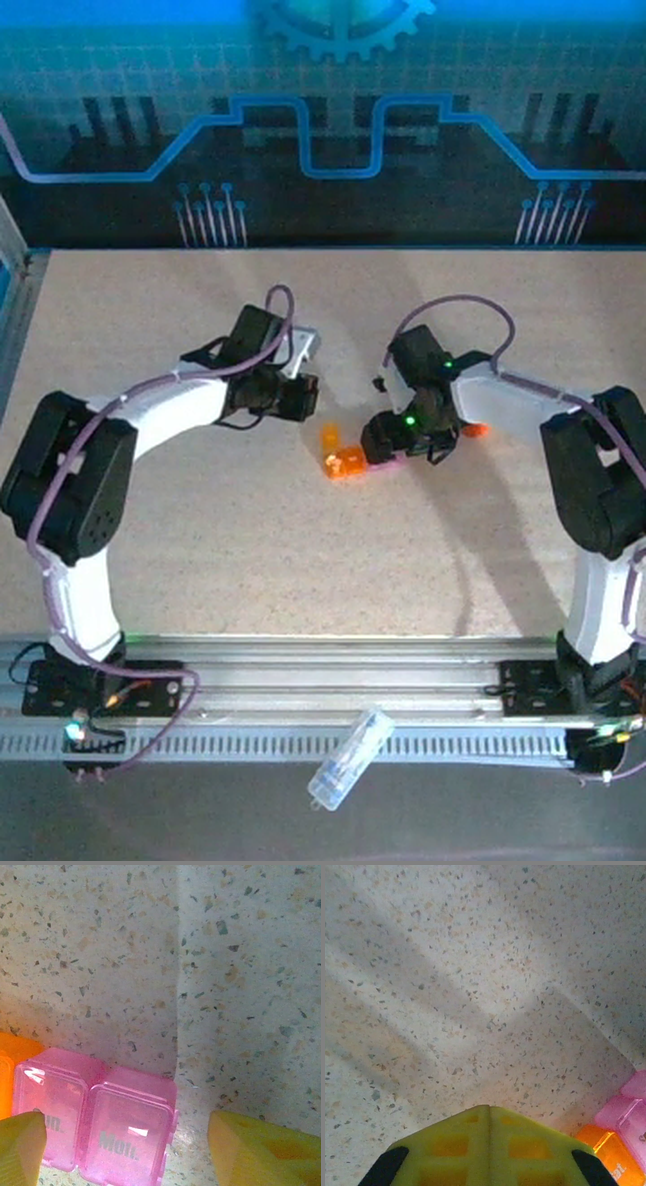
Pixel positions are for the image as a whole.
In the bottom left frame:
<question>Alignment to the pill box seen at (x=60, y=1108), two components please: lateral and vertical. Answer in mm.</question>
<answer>left 22 / up 7</answer>
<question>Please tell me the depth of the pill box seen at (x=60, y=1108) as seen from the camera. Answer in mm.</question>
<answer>90</answer>
